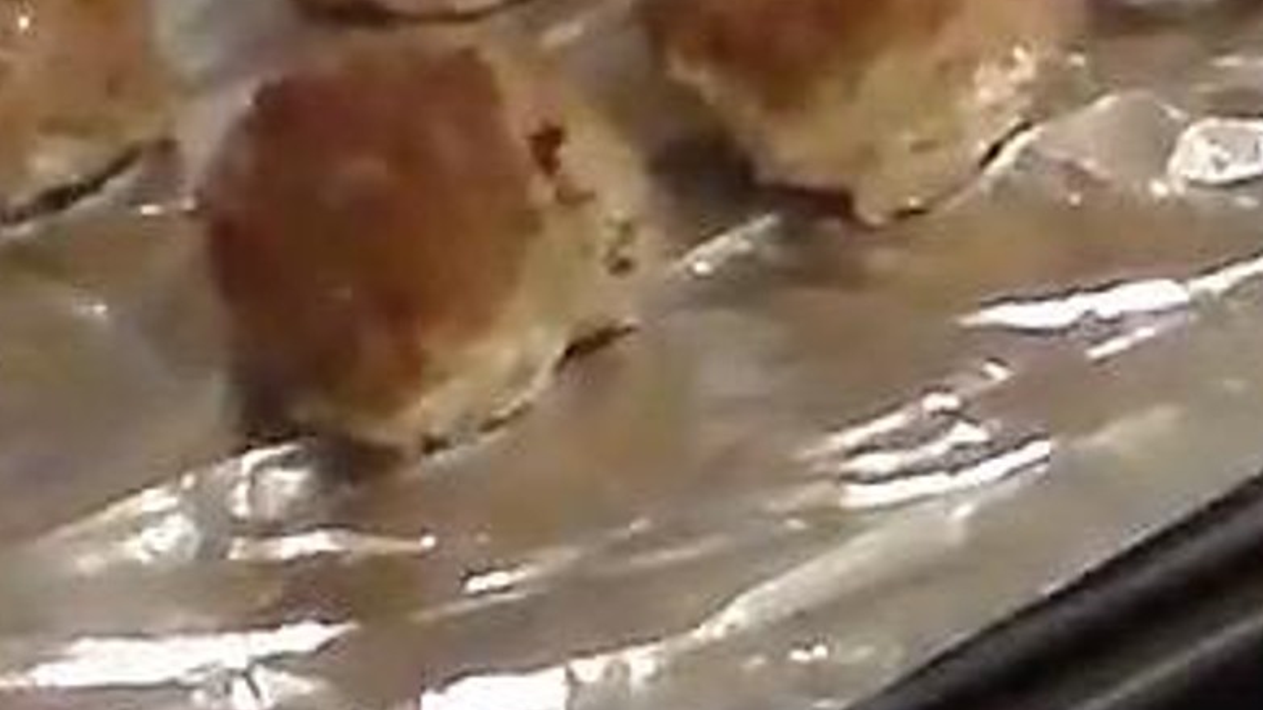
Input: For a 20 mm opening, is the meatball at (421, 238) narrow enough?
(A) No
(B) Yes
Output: A
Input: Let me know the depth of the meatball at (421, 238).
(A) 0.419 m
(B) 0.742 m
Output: B
